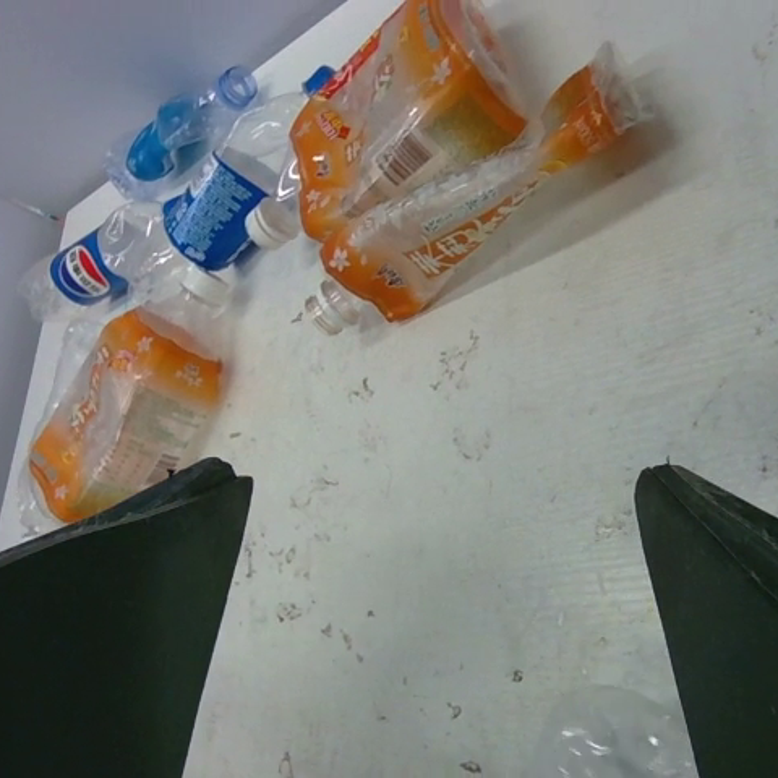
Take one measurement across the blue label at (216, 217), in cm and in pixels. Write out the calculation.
Actual span ≈ 5.5 cm
Edge pixels: (183, 193), (249, 240)
Apparent span = √((249 - 183)² + (240 - 193)²) = 81 px
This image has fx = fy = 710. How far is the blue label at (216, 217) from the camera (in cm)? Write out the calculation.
Distance = focal length × actual span / apparent span = 710 × 5.5 / 81 = 48.2 cm
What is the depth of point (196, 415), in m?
0.495
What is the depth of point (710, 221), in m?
0.307
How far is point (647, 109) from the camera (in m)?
0.346
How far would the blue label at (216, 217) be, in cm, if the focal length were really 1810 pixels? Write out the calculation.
Distance = focal length × actual span / apparent span = 1810 × 5.5 / 81 = 122.9 cm
